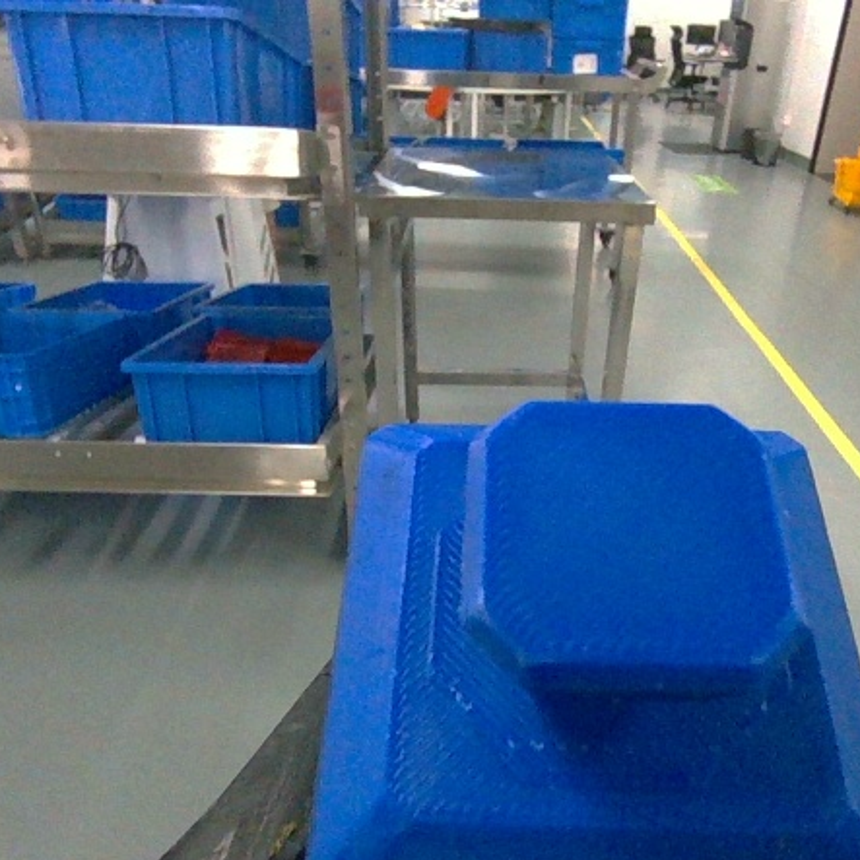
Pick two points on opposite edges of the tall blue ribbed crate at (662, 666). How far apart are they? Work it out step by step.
Actual size: about 4.5 cm
Endpoints: (334, 666), (859, 666)
Size in the image = 859 - 334 = 525 px
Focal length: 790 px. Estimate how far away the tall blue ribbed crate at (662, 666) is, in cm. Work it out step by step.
Distance from the camera = focal length * actual size / size in the image = 790 * 4.5 / 525 = 6.8 cm
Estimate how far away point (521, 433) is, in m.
0.065
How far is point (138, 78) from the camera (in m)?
1.148
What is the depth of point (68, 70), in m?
1.143
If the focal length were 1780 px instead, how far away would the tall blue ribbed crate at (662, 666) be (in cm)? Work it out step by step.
Distance from the camera = focal length * actual size / size in the image = 1780 * 4.5 / 525 = 15.3 cm
